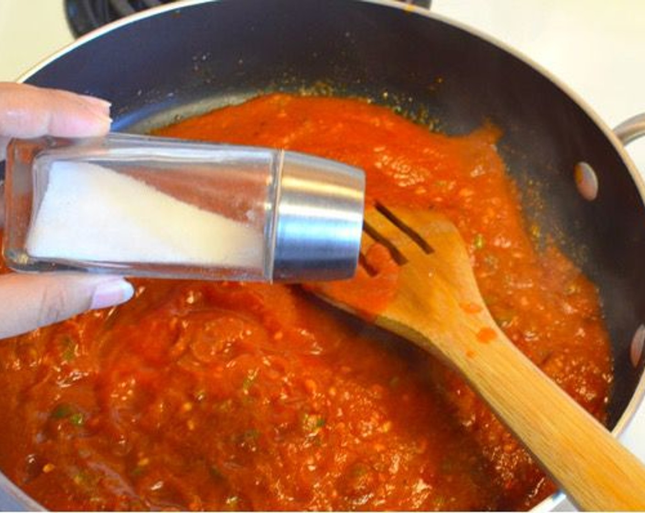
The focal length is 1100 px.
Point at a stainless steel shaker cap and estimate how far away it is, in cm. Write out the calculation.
Position in the image: (317, 219)
Edges: (311, 279), (322, 159)
Size in the image = sqrt((322 - 311)^2 + (279 - 159)^2) = 121 px
True size: about 3.5 cm
Distance from the camera = focal length * true size / size in the image = 1100 * 3.5 / 121 = 31.8 cm
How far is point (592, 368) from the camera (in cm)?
39.5
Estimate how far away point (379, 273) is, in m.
0.385
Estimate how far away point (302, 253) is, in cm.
31.8
